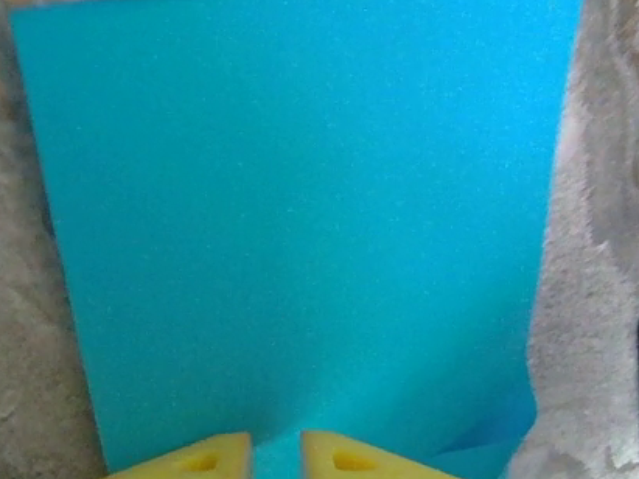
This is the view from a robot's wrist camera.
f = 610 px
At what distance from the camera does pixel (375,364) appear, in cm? 10.6 cm
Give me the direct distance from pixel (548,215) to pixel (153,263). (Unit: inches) 3.5 in
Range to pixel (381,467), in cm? 7.7 cm
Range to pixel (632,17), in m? 0.126 m
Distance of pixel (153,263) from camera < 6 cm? No
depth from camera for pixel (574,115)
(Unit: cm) 12.5 cm
